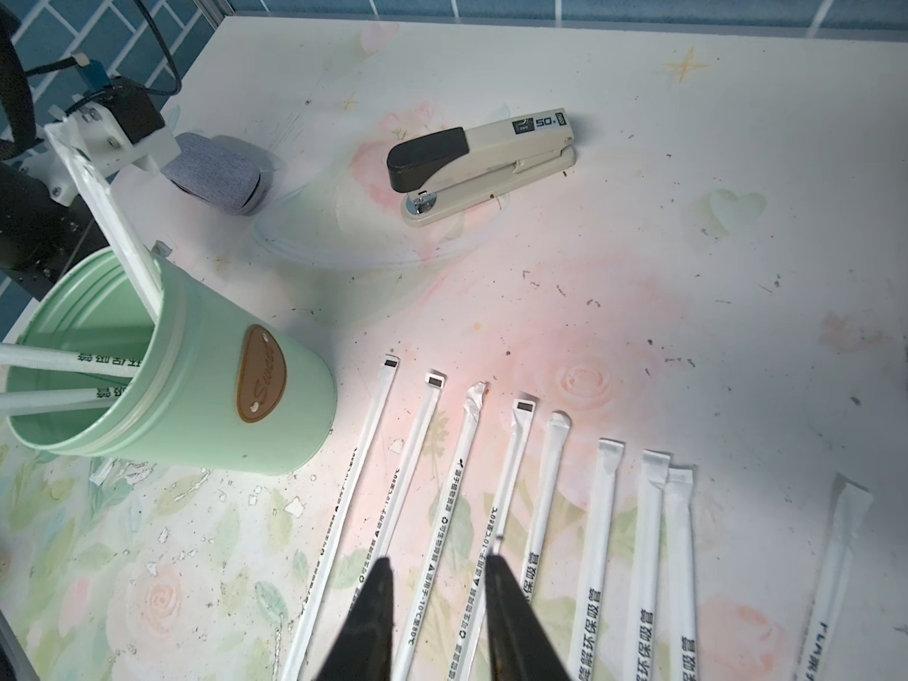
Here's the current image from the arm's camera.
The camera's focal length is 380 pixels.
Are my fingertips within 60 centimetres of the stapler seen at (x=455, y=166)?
yes

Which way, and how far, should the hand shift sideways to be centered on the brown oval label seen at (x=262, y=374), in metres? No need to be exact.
Close to 0.11 metres to the left.

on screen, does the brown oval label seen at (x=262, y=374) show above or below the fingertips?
The brown oval label seen at (x=262, y=374) appears above the fingertips in the 2D image.

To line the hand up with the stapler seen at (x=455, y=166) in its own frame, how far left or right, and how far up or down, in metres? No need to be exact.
Go 0.02 metres to the right and 0.08 metres up.

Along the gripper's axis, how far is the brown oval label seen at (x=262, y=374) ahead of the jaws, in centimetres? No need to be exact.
About 14 centimetres along the axis.

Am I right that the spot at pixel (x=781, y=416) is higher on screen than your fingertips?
Yes.

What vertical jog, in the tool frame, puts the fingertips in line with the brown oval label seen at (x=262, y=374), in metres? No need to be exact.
Move 0.03 metres down.

